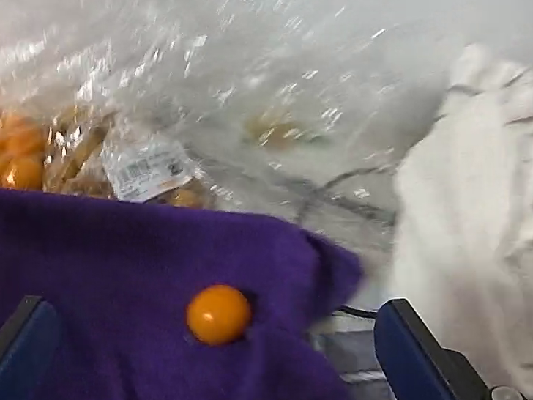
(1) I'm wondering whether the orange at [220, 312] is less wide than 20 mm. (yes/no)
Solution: No
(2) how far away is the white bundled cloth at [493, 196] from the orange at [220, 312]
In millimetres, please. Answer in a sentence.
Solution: The straight-line distance between the orange at [220, 312] and the white bundled cloth at [493, 196] is 161 mm.
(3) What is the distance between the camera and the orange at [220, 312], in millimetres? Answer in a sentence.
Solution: Relative to the camera, the orange at [220, 312] sits at a depth of 228 mm.
